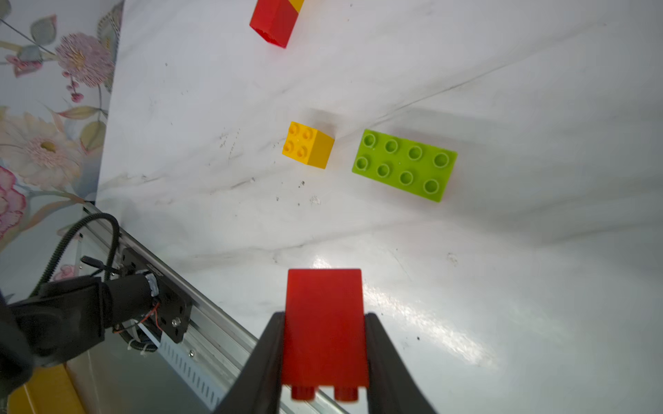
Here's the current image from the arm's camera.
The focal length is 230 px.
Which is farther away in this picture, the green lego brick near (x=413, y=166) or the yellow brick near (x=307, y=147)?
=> yellow brick
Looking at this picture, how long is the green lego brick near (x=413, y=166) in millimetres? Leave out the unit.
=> 63
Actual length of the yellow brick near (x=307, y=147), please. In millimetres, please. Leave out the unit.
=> 45
